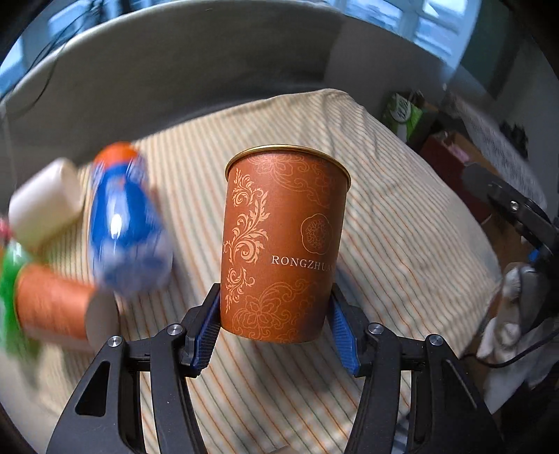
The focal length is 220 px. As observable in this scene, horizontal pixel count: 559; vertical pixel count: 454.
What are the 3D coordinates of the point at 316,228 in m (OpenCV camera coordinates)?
(0.017, -0.002, 0.090)

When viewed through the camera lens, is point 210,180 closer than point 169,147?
Yes

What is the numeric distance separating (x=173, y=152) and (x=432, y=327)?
0.335m

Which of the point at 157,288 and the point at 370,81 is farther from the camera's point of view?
the point at 370,81

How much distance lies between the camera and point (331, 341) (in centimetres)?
14.0

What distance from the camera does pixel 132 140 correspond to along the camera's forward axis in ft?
0.900

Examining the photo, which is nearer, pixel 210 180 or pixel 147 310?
pixel 147 310

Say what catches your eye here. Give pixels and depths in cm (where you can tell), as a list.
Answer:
- orange-brown paper cup [283, 241]: 8.6 cm
- striped bed cover [402, 244]: 18.6 cm
- grey headboard [157, 84]: 23.2 cm
- white cup [45, 203]
- blue bottle [126, 224]: 10.9 cm

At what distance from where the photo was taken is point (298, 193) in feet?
0.287

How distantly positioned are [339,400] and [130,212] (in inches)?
7.69

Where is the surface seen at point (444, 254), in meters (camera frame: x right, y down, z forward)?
(0.186, 0.024, 0.184)

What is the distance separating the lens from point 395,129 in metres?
0.541

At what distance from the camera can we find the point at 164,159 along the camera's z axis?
0.221 meters

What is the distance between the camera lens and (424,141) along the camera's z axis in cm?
56.2

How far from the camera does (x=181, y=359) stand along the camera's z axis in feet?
0.211

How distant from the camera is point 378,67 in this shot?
384 mm

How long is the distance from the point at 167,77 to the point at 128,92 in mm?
64

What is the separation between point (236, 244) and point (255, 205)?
0.063ft
